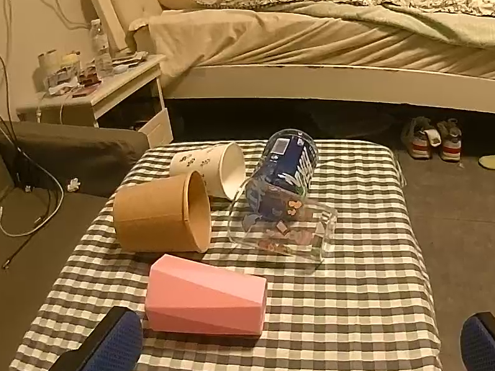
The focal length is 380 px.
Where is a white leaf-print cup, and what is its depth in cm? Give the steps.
Position in the image: (214, 167)
Edge pixels: (203, 148), (212, 198)
Size in pixels = sqrt((212 - 203)^2 + (198 - 148)^2) = 51 px
Real size: about 6.3 cm
Depth = focal length * real size / size in pixels = 380 * 6.3 / 51 = 46.9 cm
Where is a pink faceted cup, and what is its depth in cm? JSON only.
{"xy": [208, 303], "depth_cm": 28.9}
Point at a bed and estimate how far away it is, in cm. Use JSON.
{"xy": [366, 33], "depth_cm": 128.6}
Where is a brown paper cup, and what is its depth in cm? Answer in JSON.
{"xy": [164, 216], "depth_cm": 35.5}
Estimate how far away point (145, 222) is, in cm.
35.7
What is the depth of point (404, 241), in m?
0.408
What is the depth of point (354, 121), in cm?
171.5
